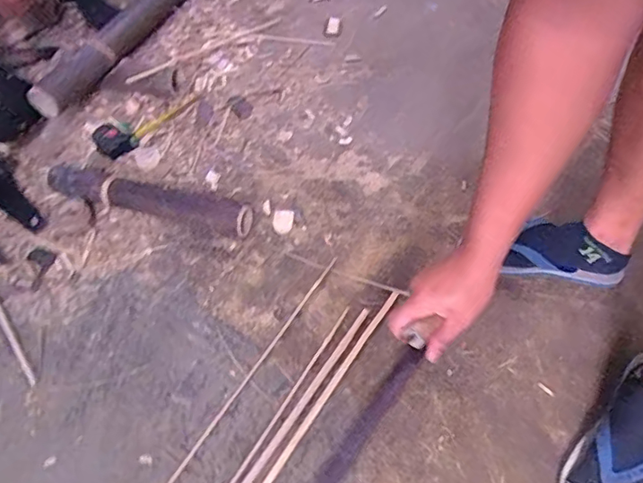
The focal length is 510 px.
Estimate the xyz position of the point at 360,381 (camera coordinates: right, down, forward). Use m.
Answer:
(0.064, 0.231, 0.823)

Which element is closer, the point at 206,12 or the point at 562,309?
the point at 562,309

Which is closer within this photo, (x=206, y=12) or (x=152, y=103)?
(x=152, y=103)

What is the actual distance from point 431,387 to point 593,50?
570mm

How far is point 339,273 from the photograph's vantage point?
3.066 ft

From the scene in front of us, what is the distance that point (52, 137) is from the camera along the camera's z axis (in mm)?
1149

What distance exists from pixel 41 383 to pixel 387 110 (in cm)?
86.9

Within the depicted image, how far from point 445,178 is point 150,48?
802 mm

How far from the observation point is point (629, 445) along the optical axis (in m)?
0.675

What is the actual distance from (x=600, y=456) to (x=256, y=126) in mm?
903

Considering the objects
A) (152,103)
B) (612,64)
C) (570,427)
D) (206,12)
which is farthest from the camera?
(206,12)

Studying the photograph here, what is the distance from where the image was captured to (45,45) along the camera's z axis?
129.1 cm

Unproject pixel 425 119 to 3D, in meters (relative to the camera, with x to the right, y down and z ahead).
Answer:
(0.229, -0.264, 1.130)

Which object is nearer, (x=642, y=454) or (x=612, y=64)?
(x=612, y=64)

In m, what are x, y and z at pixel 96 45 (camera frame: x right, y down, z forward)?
(-0.533, -0.462, 1.251)

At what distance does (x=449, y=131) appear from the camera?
1105mm

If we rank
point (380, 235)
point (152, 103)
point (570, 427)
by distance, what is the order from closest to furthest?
1. point (570, 427)
2. point (380, 235)
3. point (152, 103)

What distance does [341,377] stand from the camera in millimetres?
822

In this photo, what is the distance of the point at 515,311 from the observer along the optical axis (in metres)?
0.870

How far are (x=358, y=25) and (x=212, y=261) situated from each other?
28.56 inches

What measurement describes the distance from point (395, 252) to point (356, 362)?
229 millimetres

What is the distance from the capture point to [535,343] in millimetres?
835

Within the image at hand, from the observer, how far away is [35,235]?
3.350 ft
